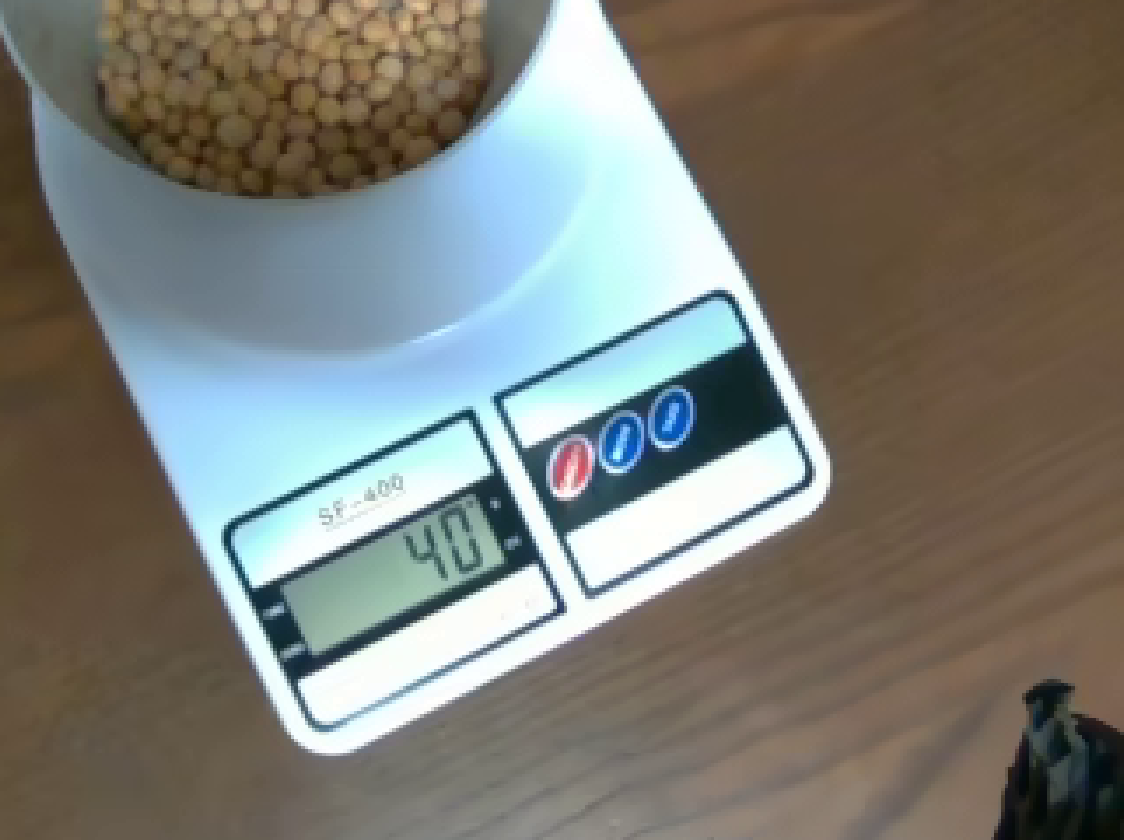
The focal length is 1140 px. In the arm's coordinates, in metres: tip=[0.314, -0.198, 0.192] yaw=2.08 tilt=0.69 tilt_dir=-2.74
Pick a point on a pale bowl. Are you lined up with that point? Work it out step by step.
Pale bowl: at (400, 236)
Going straight down, the gripper lands at: (408, 689)
Gap right in the picture ≈ -0.005 m
Gap up in the picture ≈ 0.105 m
Picture right, in the arm's axes = (cos(yaw), sin(yaw)) = (cos(2.08), sin(2.08)) = (-0.487, 0.873)
Picture up, in the arm's axes = (-sin(yaw), cos(yaw)) = (-0.873, -0.487)
Move = gap right × picture right + gap up × picture up = -0.005 × (-0.487, 0.873) + 0.105 × (-0.873, -0.487) = (-0.089, -0.056) m
New position = tip + move = (0.314, -0.198) + (-0.089, -0.056) = (0.225, -0.254) m
Distance to move = √((-0.089)² + (-0.056)²) = 0.105 m
Lined up (within 0.02 m)? 0.105 ≥ 0.02, so no
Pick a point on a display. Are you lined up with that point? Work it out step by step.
Display: at (414, 547)
Going straight down, the gripper lands at: (408, 689)
Gap right in the picture ≈ 0.001 m
Gap up in the picture ≈ 0.034 m
Picture right, in the arm's axes = (cos(yaw), sin(yaw)) = (cos(2.08), sin(2.08)) = (-0.487, 0.873)
Picture up, in the arm's axes = (-sin(yaw), cos(yaw)) = (-0.873, -0.487)
Move = gap right × picture right + gap up × picture up = 0.001 × (-0.487, 0.873) + 0.034 × (-0.873, -0.487) = (-0.030, -0.016) m
New position = tip + move = (0.314, -0.198) + (-0.030, -0.016) = (0.284, -0.214) m
Distance to move = √((-0.030)² + (-0.016)²) = 0.034 m
Lined up (within 0.02 m)? 0.034 ≥ 0.02, so no
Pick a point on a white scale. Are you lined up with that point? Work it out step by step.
White scale: at (716, 533)
Going straight down, the gripper lands at: (408, 689)
Gap right in the picture ≈ 0.077 m
Gap up in the picture ≈ 0.039 m
Picture right, in the arm's axes = (cos(yaw), sin(yaw)) = (cos(2.08), sin(2.08)) = (-0.487, 0.873)
Picture up, in the arm's axes = (-sin(yaw), cos(yaw)) = (-0.873, -0.487)
Move = gap right × picture right + gap up × picture up = 0.077 × (-0.487, 0.873) + 0.039 × (-0.873, -0.487) = (-0.072, 0.048) m
New position = tip + move = (0.314, -0.198) + (-0.072, 0.048) = (0.242, -0.150) m
Distance to move = √((-0.072)² + 0.048²) = 0.087 m
Lined up (within 0.02 m)? 0.087 ≥ 0.02, so no
